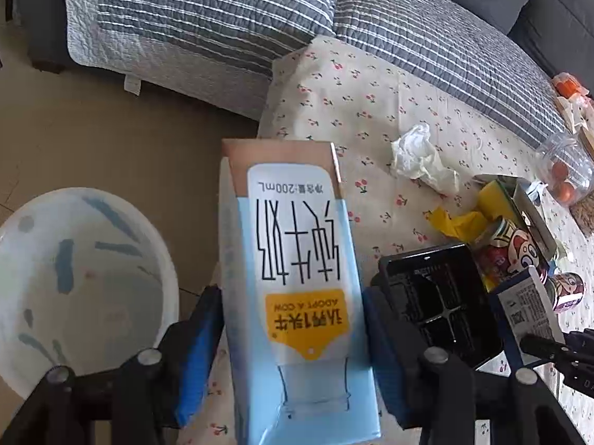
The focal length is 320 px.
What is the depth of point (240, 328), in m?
0.096
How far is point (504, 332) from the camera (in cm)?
24.4
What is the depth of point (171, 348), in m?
0.079
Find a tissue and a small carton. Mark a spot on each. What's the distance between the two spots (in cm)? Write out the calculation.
Tissue: at (414, 152), depth ≈ 34.3 cm
Small carton: at (303, 379), depth ≈ 9.1 cm
Offset across the image ≈ 18.1 cm
Depth offset = 34.3 - 9.1 = 25.2 cm
Distance = √(offset across the image² + depth offset²) = √(18.1² + 25.2²) = 31.0 cm
